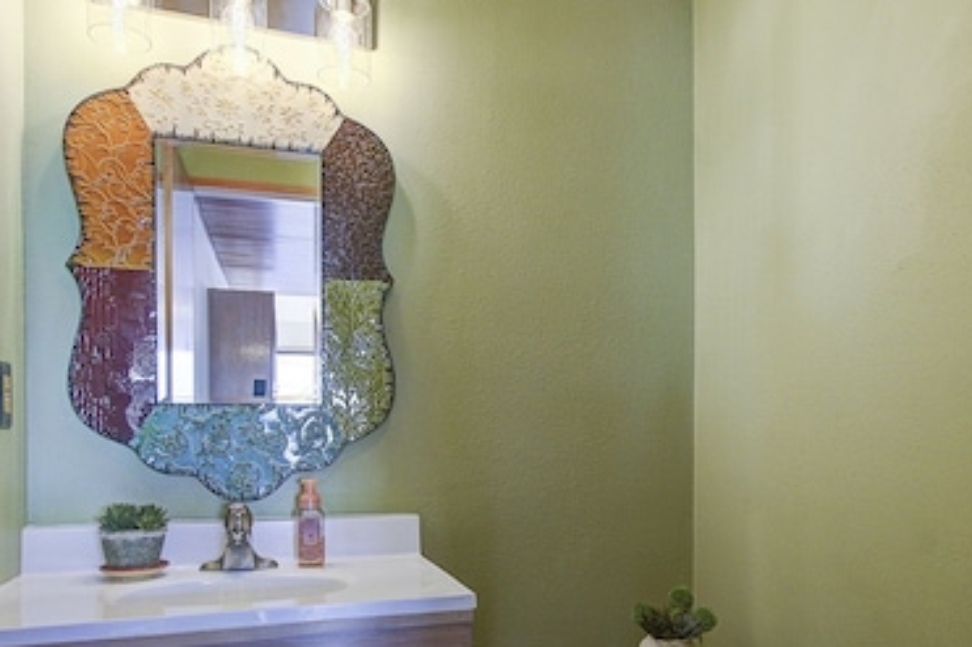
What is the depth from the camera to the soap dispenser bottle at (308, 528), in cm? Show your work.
Opposite edges: (308, 477), (310, 568)
Actual size parallel to the image plane ~ 20.2 cm
Apparent size = sqrt((310 - 308)**2 + (568 - 477)**2) = 91 px
Focal length ~ 740 px
Distance = focal length * actual size / apparent size = 740 * 20.2 / 91 = 164.3 cm
